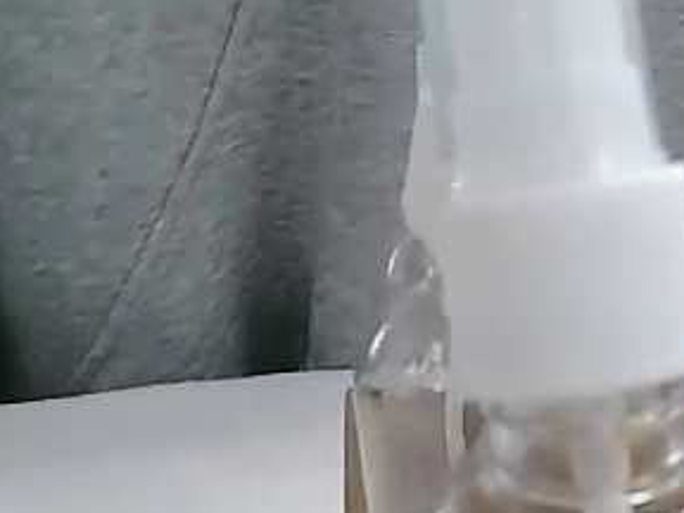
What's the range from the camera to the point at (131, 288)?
0.389 m
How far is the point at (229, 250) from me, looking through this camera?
0.386 m
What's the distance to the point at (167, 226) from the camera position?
0.380 m
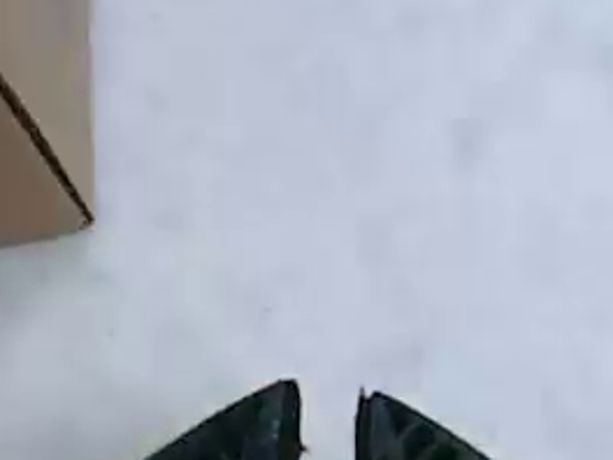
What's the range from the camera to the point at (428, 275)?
0.208 m
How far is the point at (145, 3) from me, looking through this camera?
0.250 m
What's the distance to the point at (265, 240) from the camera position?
0.215 m
